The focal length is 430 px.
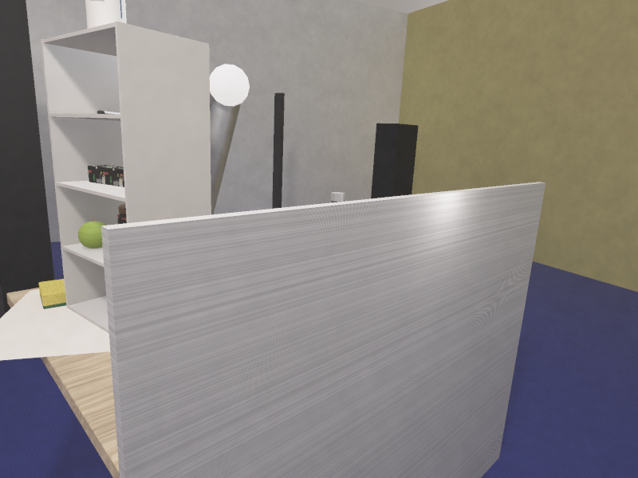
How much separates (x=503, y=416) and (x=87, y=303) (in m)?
1.275

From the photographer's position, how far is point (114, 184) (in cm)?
91.9

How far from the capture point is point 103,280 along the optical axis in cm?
105.7

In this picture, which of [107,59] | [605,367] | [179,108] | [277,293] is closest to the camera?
[277,293]

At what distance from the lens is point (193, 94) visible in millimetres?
826

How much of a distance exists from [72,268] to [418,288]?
2.576ft

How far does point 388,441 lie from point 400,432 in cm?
4.2

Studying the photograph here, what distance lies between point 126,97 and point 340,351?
1.842 feet

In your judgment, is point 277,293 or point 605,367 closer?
point 277,293

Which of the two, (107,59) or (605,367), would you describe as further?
(605,367)

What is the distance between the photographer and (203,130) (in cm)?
86.0

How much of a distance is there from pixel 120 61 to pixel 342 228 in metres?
0.461

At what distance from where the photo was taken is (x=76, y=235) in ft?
3.237

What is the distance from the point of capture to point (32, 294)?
1.075 m

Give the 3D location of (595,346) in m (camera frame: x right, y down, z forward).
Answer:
(1.472, 0.576, 2.275)

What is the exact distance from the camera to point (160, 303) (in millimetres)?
470

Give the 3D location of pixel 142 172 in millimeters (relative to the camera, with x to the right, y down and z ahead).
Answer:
(-319, -120, 772)

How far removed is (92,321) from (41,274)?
4.466ft

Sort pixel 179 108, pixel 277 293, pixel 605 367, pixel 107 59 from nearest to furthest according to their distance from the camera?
1. pixel 277 293
2. pixel 179 108
3. pixel 107 59
4. pixel 605 367

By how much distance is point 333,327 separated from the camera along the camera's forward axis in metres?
0.687

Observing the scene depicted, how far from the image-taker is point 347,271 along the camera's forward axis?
2.237 feet

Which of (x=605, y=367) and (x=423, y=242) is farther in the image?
(x=605, y=367)

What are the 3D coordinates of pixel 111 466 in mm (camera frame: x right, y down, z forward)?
(-272, 298, 559)
